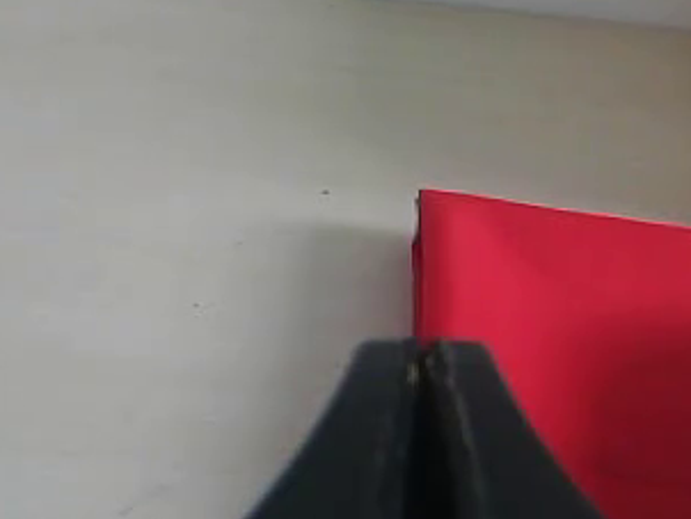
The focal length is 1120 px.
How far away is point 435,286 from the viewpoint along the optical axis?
1.236 feet

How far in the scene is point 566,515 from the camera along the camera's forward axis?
0.084 metres

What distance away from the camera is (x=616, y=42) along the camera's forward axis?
591 millimetres

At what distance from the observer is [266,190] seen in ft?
1.523

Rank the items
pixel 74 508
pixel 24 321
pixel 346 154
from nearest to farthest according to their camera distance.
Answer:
pixel 74 508 → pixel 24 321 → pixel 346 154

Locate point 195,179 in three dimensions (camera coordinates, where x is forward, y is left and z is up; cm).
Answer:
(47.1, 6.2, 3.3)

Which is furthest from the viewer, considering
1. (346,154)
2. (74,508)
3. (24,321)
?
(346,154)

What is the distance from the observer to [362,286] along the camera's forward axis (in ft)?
1.363

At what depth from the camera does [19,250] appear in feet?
1.409

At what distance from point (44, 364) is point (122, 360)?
0.024 m

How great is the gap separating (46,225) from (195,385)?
10.8cm

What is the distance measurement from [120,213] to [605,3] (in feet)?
1.010

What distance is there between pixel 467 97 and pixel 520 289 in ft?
0.582

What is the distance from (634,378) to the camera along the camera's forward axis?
14.02 inches

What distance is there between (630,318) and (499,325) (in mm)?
46

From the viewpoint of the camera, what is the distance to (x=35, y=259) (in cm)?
42.5

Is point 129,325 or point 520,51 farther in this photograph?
point 520,51

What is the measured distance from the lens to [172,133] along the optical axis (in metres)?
0.498

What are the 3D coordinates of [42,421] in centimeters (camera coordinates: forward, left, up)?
(36.1, 9.2, -4.8)

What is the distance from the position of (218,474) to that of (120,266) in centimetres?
10.9

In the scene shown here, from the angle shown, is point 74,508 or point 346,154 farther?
point 346,154

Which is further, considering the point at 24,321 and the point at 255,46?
the point at 255,46

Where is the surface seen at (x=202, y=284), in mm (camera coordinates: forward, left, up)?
(415, 51, -9)
